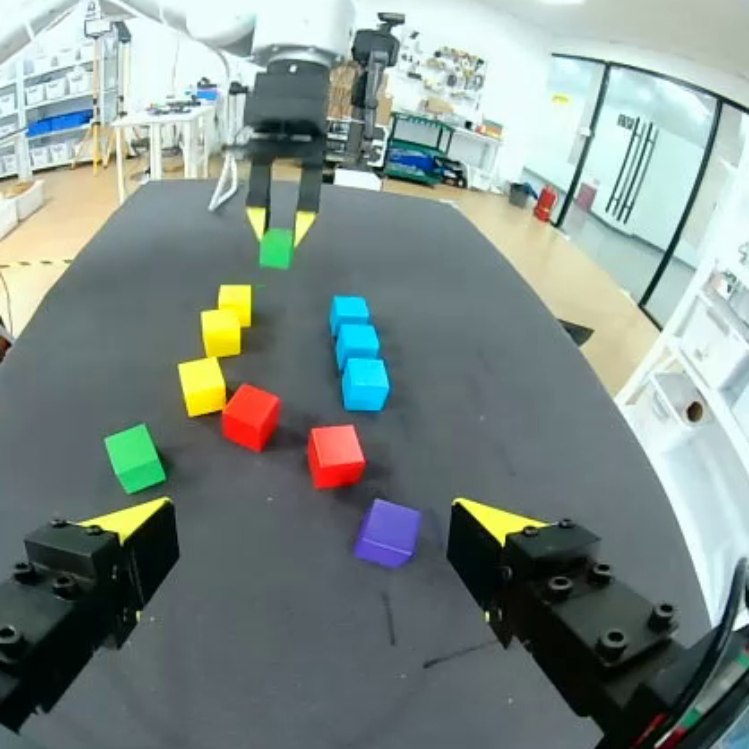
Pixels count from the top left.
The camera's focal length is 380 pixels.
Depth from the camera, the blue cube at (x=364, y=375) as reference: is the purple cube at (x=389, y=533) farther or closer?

Closer.

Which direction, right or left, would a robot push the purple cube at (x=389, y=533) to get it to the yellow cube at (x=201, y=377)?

Left.

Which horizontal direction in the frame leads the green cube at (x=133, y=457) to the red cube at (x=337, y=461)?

Right.

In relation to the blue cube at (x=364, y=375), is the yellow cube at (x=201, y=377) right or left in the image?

Left.

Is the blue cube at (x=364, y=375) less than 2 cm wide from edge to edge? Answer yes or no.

No.

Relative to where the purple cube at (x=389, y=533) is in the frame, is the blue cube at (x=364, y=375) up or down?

Up.

